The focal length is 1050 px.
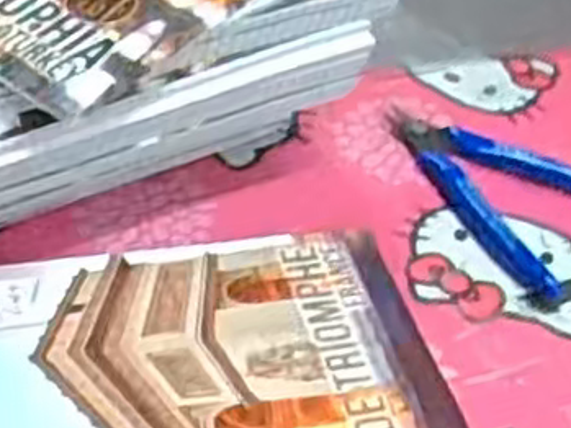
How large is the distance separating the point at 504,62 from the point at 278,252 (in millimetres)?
216

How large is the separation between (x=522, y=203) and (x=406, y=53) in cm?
11.7

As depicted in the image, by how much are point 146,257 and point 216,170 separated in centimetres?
7.5

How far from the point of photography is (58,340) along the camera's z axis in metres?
0.430

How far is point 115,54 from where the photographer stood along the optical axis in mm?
390

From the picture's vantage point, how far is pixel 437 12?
2.131ft

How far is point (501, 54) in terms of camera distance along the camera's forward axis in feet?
2.097

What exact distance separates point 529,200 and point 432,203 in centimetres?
4.9

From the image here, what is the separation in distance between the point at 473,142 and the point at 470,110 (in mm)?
36

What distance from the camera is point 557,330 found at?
0.508m

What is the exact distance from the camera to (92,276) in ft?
1.494

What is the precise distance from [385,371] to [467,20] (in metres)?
0.266

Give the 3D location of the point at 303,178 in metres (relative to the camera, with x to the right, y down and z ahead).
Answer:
(0.007, -0.017, 0.537)

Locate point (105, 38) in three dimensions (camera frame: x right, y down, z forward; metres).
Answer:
(-0.068, -0.067, 0.396)

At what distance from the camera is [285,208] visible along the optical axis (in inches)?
20.48

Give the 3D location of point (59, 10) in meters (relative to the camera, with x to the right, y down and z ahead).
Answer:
(-0.087, -0.079, 0.401)

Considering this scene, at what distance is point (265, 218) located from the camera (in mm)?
512

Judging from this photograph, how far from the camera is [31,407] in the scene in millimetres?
407
